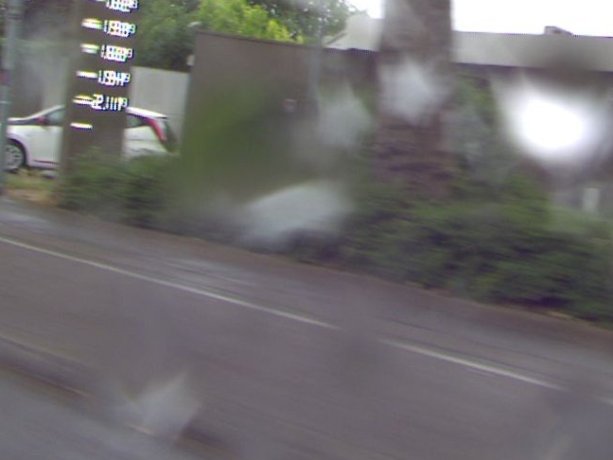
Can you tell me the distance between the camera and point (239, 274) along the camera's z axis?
8.83m

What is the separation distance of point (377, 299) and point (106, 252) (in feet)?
9.27

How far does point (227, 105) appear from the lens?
23507 millimetres

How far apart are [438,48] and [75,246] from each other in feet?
14.2

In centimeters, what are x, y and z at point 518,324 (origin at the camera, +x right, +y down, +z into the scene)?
(182, 78, 789)

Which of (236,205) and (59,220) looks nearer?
(236,205)

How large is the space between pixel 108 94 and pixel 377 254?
596 cm

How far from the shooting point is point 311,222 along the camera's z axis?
33.3 ft

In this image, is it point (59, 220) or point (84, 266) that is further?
point (59, 220)

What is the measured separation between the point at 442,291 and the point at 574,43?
14.4 meters

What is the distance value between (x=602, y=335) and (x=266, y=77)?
16.8m

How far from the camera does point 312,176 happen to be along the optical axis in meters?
11.3

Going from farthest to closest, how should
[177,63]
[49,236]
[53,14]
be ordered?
[177,63]
[53,14]
[49,236]

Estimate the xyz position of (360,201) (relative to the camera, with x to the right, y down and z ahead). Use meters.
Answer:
(0.60, -0.30, 9.93)

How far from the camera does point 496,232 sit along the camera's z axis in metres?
8.71

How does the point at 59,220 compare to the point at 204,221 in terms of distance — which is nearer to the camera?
the point at 204,221

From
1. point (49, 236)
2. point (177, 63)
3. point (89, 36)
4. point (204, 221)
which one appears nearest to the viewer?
point (49, 236)

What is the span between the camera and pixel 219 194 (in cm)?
1095

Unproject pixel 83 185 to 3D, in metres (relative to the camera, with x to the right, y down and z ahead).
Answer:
(-2.77, -0.56, 12.25)

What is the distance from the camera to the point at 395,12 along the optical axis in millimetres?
10311

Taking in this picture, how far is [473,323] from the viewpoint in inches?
308

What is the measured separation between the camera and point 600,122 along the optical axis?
21.6 m

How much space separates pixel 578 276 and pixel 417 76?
3198mm
